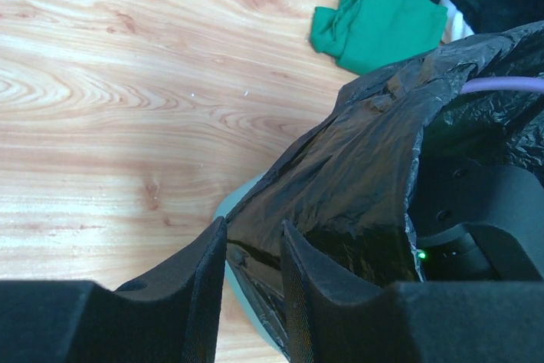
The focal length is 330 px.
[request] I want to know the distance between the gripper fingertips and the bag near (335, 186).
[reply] The bag near (335, 186) sits 0.041 m from the gripper's fingertips.
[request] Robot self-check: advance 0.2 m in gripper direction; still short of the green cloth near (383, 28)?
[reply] yes
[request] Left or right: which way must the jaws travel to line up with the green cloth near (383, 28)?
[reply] Measured against the claw, the green cloth near (383, 28) lies right.
